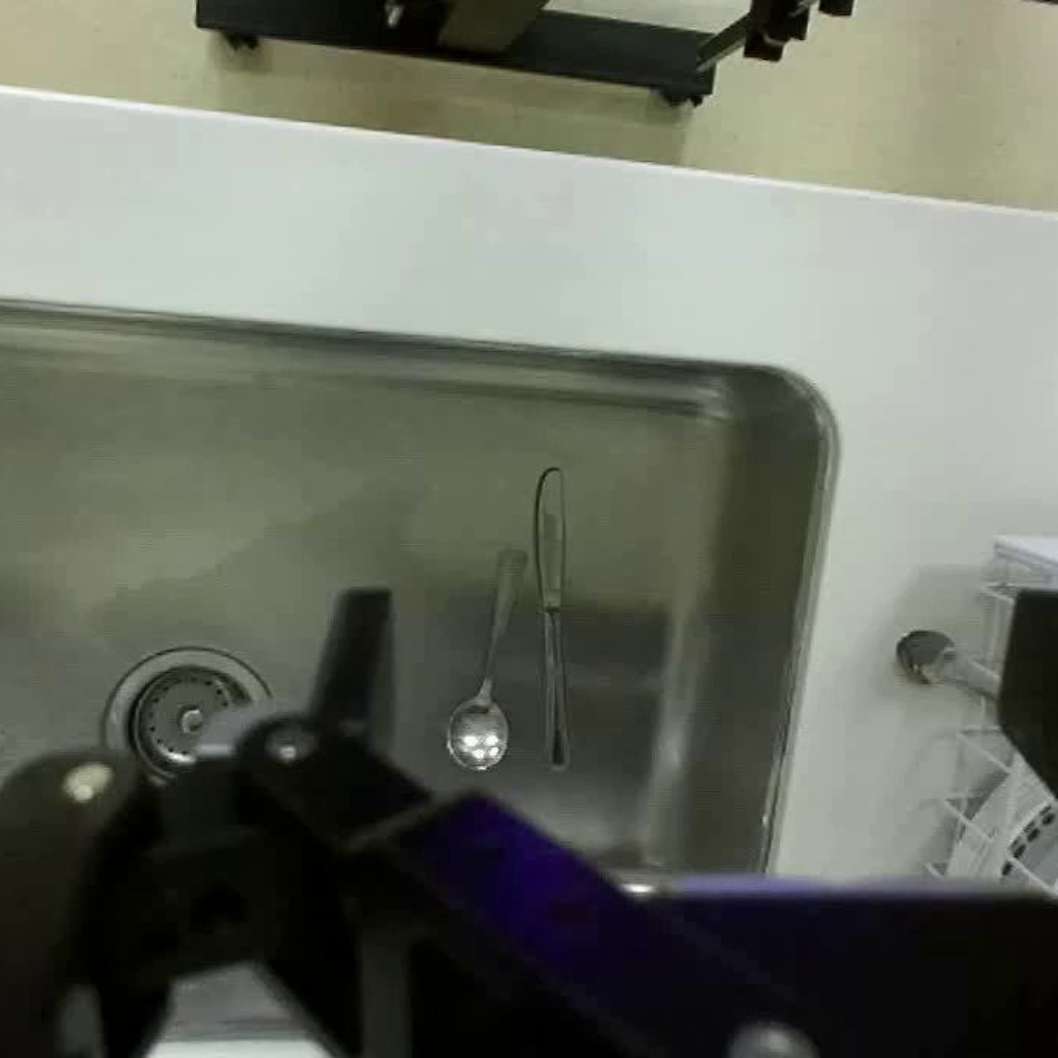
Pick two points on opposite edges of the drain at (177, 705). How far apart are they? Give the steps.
True size ~ 6.2 cm
Edges: (141, 662), (200, 731)
Apparent size = sqrt((200 - 141)**2 + (731 - 662)**2) = 91 px
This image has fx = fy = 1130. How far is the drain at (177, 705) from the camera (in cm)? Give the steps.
Depth = focal length * true size / apparent size = 1130 * 6.2 / 91 = 77.0 cm
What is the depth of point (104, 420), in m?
0.71
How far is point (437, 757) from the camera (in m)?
0.80
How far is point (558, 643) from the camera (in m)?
0.79
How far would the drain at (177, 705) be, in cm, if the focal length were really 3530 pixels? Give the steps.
Depth = focal length * true size / apparent size = 3530 * 6.2 / 91 = 240.5 cm
